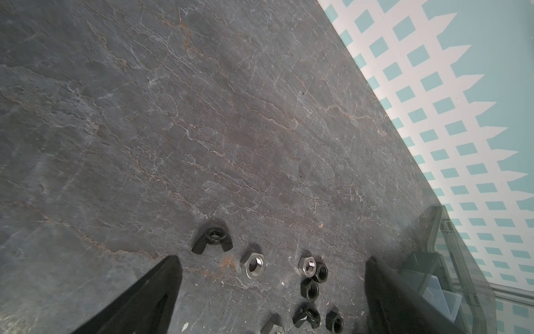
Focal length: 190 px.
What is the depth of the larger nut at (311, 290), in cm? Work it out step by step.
Actual span ≈ 2.6 cm
Opposite edges: (300, 283), (318, 294)
Apparent span = √((318 − 300)² + (294 − 283)²) = 21 px
Distance = focal length × actual span ÷ apparent span = 190 × 2.6 ÷ 21 = 23.5 cm
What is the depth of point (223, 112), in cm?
22.6
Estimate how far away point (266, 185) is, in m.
0.237
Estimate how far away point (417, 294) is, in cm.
7.0
